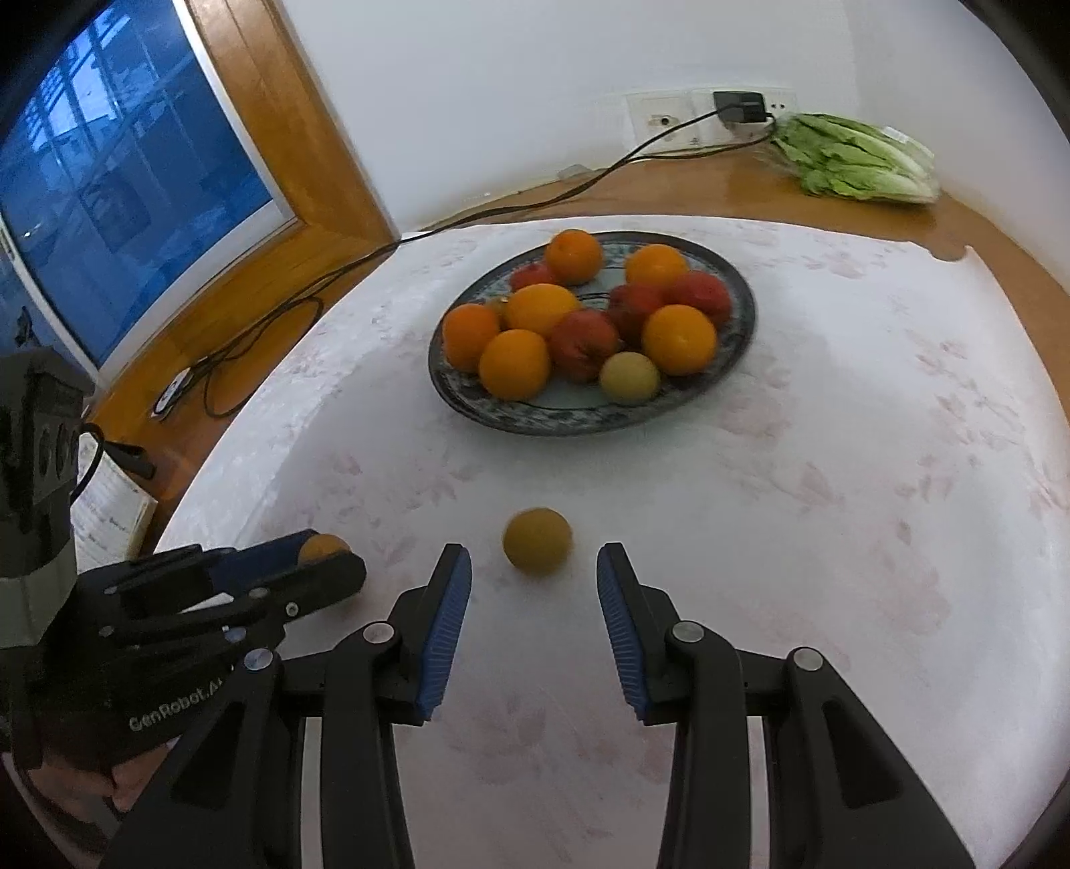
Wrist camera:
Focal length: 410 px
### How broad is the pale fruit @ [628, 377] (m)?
0.025

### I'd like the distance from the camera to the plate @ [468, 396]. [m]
0.197

